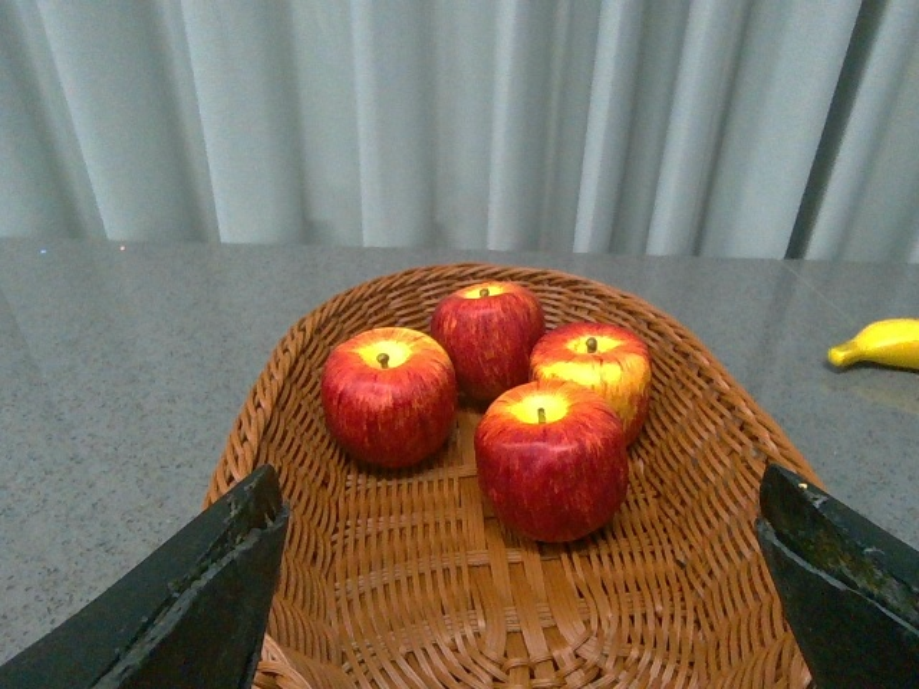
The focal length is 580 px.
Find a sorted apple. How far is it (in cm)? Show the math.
Location: (550, 457)
Opposite edges: (542, 383), (562, 541)
Apparent size = √((562 - 542)² + (541 - 383)²) = 159 px
True size ≈ 7.2 cm
Distance from the camera = focal length × true size / apparent size = 580 × 7.2 / 159 = 26.3 cm
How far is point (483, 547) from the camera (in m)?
0.267
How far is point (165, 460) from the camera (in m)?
0.331
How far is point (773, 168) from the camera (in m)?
0.597
